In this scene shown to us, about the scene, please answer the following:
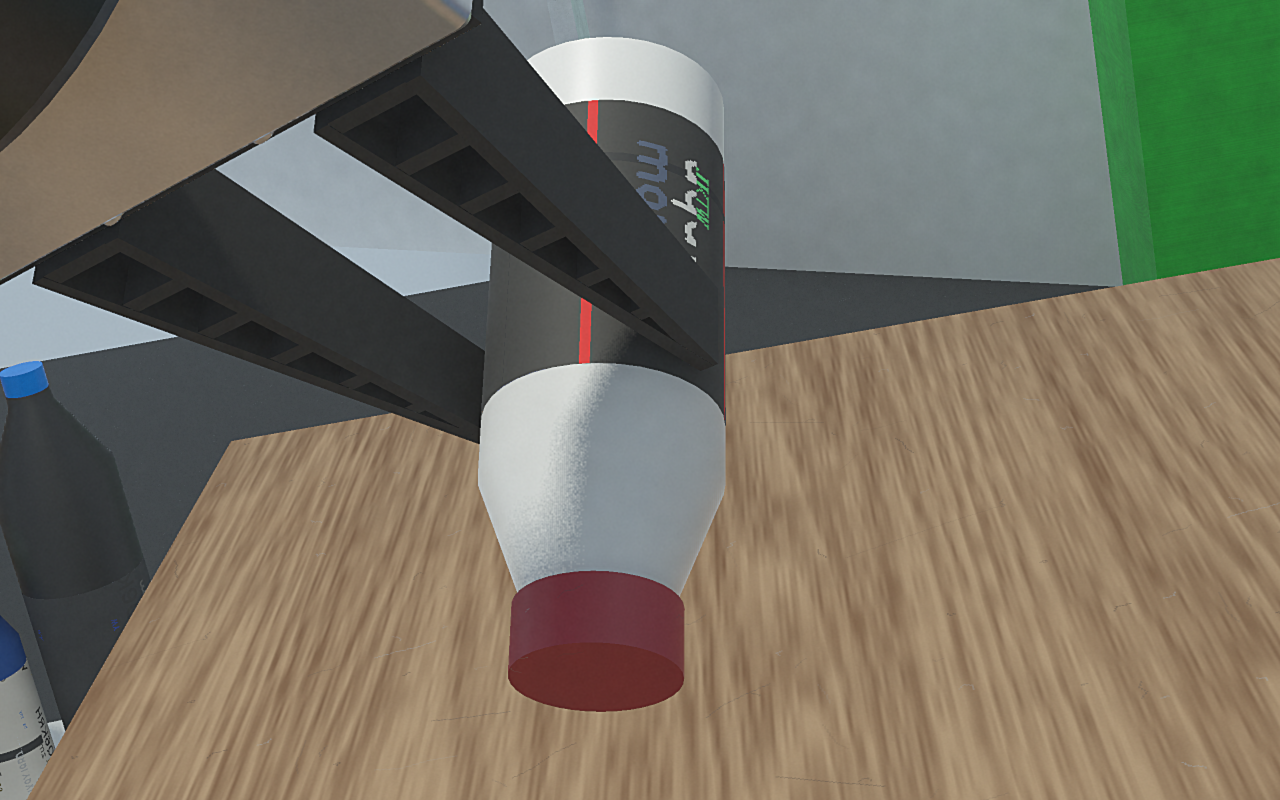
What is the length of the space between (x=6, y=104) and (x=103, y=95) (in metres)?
0.027

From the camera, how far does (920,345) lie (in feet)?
3.576

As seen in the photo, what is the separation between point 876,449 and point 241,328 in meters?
0.623

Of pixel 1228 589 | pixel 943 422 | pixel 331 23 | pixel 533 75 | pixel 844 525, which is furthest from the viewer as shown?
pixel 943 422

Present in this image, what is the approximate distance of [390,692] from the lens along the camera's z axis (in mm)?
828

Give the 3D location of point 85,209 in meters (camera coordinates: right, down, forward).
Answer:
(-0.084, -0.029, 0.325)

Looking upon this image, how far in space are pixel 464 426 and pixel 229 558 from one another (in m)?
0.623

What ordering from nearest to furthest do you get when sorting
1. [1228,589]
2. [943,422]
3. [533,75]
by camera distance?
[533,75], [1228,589], [943,422]

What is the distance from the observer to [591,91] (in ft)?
1.313

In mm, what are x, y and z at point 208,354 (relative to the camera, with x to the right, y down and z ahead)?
(-905, -95, 4497)

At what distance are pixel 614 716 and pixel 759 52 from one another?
343.3 centimetres

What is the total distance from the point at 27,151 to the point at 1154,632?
0.532 meters

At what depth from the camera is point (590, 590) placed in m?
0.356

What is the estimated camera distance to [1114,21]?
302.6cm

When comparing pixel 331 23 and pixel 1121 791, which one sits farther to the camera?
pixel 1121 791

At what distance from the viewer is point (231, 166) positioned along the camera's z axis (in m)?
5.334

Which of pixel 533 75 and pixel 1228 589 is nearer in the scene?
pixel 533 75

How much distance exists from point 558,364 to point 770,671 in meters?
0.430

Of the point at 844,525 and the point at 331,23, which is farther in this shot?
the point at 844,525

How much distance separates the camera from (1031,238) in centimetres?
386.2

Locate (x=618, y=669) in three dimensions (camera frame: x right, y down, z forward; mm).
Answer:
(-4, 45, 361)

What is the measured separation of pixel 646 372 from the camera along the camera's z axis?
1.216ft

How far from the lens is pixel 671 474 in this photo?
36.6 cm
